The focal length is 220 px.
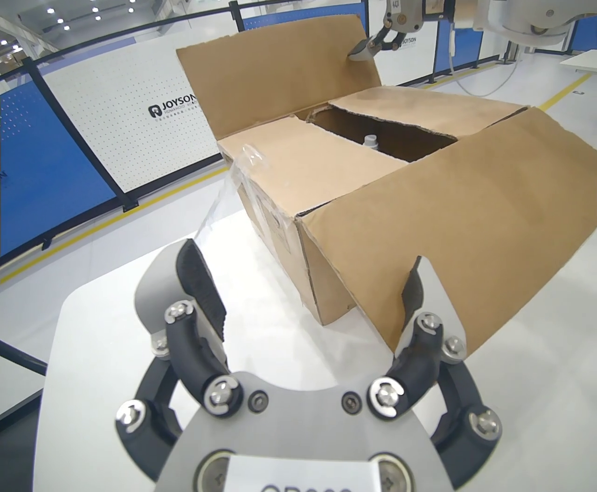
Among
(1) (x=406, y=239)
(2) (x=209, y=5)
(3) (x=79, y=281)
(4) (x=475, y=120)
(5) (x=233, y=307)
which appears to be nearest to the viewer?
(1) (x=406, y=239)

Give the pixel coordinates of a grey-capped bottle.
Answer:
(370, 141)

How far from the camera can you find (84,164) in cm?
160.4

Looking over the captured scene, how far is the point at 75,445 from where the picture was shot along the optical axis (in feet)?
0.676

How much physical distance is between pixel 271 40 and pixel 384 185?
1.026ft

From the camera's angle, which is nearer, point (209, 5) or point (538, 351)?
point (538, 351)

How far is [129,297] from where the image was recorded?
1.123 ft

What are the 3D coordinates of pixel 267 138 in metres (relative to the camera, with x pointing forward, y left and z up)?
(0.276, 0.046, 0.136)

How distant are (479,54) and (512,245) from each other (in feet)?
17.961

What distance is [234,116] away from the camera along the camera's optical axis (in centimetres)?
31.6

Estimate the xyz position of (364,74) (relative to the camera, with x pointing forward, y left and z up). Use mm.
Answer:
(368, -103, 294)

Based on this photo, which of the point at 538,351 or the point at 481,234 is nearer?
the point at 481,234

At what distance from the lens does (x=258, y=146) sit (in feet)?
0.853

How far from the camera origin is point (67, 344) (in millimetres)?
296

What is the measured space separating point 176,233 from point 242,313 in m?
1.492

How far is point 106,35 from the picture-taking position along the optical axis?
4.413 ft

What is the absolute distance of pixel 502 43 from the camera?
3.571 m

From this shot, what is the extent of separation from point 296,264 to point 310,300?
0.155 ft
